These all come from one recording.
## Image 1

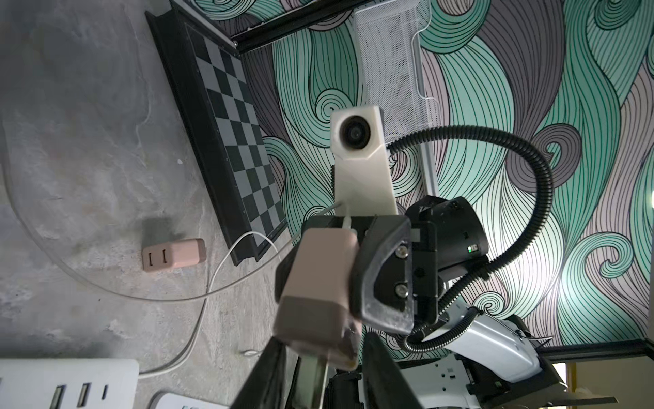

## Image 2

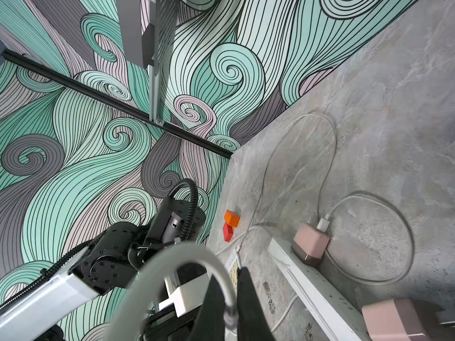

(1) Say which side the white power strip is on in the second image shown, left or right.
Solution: right
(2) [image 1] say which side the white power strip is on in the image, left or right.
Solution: left
